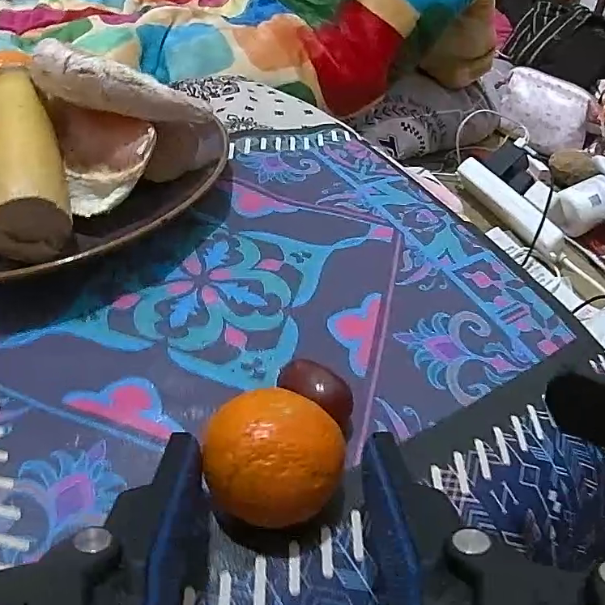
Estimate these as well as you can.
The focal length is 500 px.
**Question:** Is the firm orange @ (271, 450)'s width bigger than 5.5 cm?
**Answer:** No.

